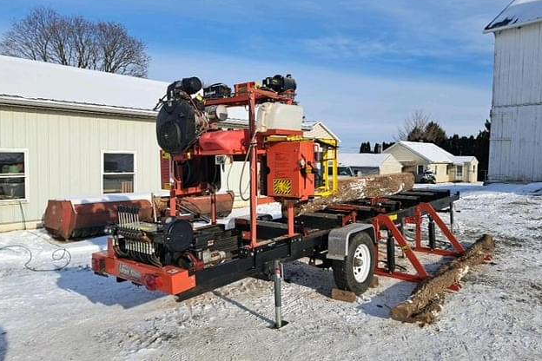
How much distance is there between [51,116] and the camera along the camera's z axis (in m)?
11.2

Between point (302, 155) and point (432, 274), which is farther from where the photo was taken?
point (432, 274)

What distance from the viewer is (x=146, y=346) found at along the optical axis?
447 cm

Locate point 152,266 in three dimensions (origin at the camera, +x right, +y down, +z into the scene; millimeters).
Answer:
(-1178, 858, 4464)

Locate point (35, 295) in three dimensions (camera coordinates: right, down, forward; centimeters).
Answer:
(-324, 158, 618)

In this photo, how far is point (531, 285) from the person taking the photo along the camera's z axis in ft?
20.2

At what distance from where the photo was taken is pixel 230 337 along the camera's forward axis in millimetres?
4671

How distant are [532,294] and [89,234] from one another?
28.5 feet

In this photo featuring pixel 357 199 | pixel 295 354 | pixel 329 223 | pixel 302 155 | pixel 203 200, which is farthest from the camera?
pixel 203 200

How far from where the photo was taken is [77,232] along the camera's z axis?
9.88m

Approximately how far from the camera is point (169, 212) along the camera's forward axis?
5.55 m

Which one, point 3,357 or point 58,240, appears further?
point 58,240

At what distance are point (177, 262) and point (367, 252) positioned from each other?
277 centimetres

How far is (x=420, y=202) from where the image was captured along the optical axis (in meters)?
8.53

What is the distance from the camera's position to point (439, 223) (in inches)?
307

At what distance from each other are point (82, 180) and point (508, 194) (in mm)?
15450

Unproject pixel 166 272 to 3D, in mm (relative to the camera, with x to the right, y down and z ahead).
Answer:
(-980, 858, 4210)

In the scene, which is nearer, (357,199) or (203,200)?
(357,199)

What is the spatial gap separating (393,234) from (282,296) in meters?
1.96

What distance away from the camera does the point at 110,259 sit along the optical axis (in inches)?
193

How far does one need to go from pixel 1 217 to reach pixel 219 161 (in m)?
8.03

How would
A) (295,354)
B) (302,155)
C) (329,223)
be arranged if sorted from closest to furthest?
(295,354) → (302,155) → (329,223)

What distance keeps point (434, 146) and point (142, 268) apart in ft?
185
